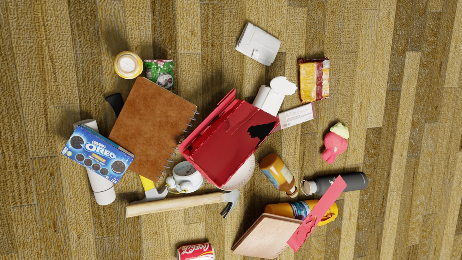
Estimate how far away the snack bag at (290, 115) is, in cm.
100.6
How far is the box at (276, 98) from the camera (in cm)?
90.4
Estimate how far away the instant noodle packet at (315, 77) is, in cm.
98.4
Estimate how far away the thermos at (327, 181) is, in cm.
108.4
